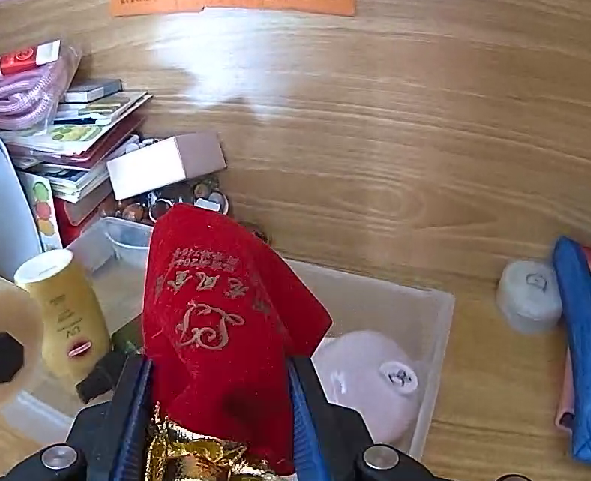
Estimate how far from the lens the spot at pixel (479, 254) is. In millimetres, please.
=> Approx. 380 mm.
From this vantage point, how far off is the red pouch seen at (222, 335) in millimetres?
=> Approx. 102 mm.
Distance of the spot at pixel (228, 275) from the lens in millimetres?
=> Approx. 116 mm.
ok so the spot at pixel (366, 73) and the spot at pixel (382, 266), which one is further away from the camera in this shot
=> The spot at pixel (382, 266).
